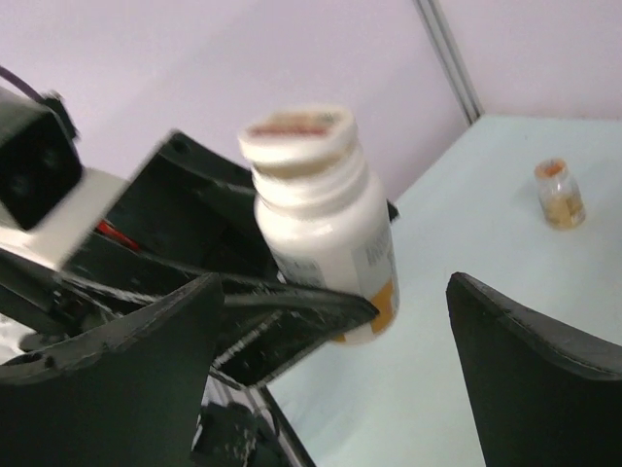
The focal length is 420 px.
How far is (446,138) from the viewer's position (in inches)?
36.39

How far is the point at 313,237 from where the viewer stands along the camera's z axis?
14.2 centimetres

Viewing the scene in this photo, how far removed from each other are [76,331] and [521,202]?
0.62 m

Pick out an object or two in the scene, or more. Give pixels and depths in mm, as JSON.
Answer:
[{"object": "bottle", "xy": [324, 213], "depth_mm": 138}]

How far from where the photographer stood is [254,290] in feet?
0.55

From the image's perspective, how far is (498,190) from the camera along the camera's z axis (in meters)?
0.70

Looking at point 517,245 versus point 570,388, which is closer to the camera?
point 570,388

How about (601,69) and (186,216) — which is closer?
(186,216)

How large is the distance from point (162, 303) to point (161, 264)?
0.07 m

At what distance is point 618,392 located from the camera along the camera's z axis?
0.06 meters

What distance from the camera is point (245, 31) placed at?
688 mm

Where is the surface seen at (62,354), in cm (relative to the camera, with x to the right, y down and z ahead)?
(-4.7, 2.3, 8.1)

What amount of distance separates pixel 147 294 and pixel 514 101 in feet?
2.79

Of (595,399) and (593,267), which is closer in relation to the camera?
(595,399)

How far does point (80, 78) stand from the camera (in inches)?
23.95

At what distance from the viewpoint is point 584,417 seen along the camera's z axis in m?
0.07

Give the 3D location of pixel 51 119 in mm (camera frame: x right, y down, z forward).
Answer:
(-110, -49, 183)

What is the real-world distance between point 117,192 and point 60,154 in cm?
2.9
